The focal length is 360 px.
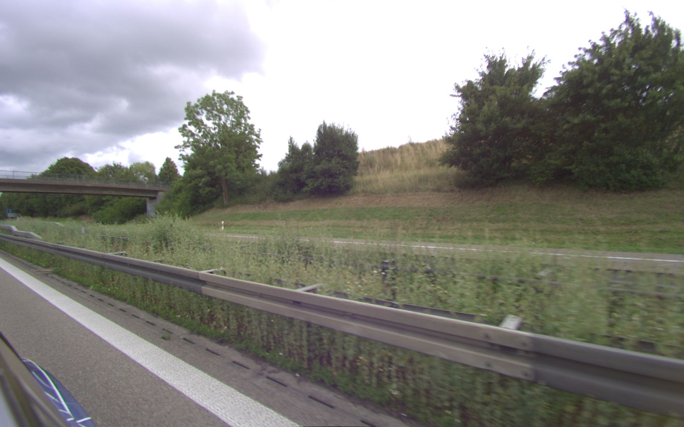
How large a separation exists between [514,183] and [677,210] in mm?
7161

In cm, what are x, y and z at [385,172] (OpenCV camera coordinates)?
(441, -345, 3177)

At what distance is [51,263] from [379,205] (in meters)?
18.9

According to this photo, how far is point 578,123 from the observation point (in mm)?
15623

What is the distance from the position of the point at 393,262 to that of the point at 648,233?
14561 millimetres

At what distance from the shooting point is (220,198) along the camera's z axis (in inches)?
1621

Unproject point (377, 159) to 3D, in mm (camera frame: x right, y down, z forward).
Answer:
(4148, -5257, 36175)

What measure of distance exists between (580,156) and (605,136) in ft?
5.69

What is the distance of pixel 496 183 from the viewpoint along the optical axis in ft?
69.4

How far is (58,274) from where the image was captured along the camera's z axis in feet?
31.3

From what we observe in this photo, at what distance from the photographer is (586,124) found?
1629 cm

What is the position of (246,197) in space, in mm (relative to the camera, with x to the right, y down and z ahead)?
(-9513, -1497, 37604)

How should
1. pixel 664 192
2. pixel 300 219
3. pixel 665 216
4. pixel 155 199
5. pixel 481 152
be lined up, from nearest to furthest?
pixel 665 216 → pixel 664 192 → pixel 481 152 → pixel 300 219 → pixel 155 199

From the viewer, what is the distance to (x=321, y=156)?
95.2ft

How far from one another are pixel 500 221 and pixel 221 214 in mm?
28779

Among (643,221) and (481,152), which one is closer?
(643,221)

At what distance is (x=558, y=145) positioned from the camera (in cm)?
1857

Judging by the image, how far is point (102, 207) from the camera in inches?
2885

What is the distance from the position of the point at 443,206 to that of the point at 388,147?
1629 centimetres

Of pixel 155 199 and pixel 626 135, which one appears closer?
pixel 626 135

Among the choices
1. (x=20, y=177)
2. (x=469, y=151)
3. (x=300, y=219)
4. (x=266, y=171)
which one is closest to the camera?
(x=469, y=151)

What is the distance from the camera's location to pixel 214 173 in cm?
3834

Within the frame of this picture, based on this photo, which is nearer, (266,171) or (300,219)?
(300,219)
